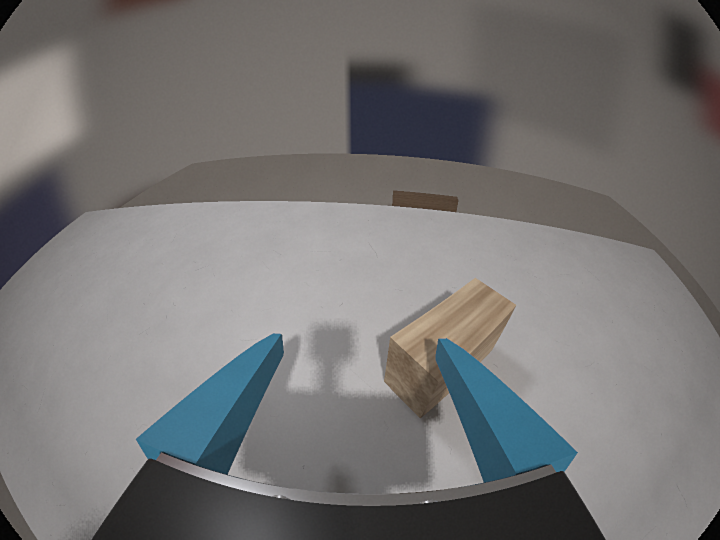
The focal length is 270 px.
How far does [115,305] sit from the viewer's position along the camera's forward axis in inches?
10.44

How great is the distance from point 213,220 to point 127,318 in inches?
9.92

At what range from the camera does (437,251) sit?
0.360 m

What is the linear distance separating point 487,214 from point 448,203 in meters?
1.037

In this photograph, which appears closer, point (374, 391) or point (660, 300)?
point (374, 391)

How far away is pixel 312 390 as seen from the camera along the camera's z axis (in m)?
0.202

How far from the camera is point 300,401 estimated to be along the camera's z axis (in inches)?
7.63

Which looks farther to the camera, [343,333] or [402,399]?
[343,333]

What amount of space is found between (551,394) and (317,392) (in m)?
0.210

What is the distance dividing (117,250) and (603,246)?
97.5cm

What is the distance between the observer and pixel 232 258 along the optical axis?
349mm

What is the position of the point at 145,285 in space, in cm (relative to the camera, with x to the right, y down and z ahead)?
(-30.8, 2.2, 30.0)

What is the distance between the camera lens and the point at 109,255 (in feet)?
1.200

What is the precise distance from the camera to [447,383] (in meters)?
0.118

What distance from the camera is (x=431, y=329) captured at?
17.5 cm

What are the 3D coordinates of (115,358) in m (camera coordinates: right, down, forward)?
(-0.275, 0.099, 0.202)

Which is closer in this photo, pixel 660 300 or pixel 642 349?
pixel 642 349
